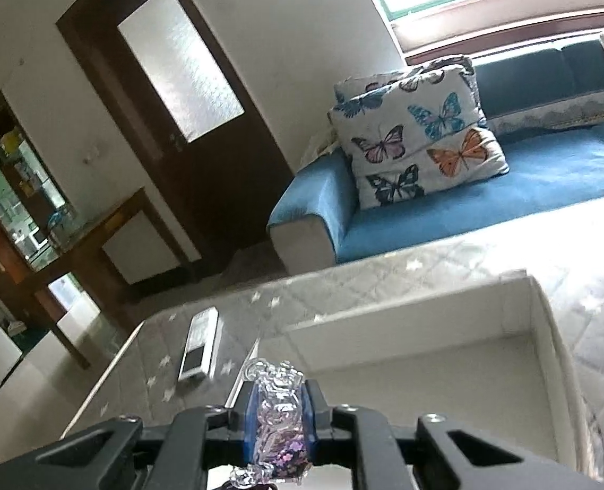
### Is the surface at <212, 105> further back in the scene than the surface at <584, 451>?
Yes

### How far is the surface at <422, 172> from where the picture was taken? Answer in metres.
1.44 m

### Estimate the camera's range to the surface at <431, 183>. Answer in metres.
1.42 m

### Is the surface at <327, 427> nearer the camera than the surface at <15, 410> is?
Yes

